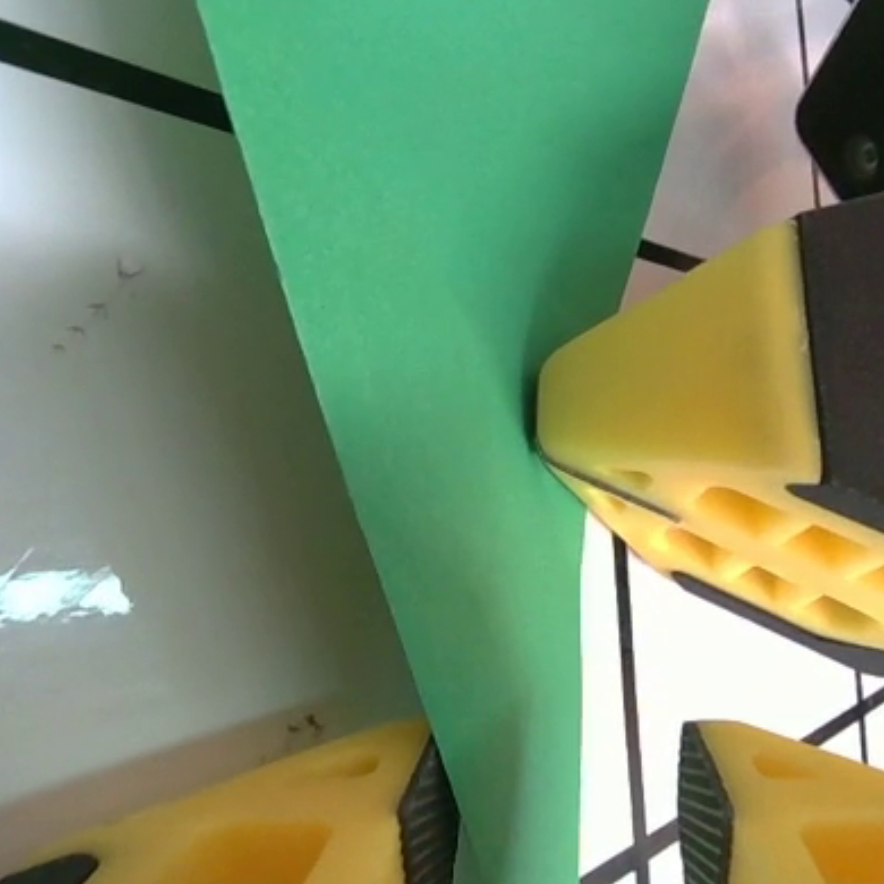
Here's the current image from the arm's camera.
the paper at (517, 771) lateral position vs fingertips = 0.6 centimetres left.
fingers-to-paper at (517, 771) vertical offset, tool frame = 1.6 centimetres down.
the paper at (517, 771) camera distance = 11.3 centimetres.
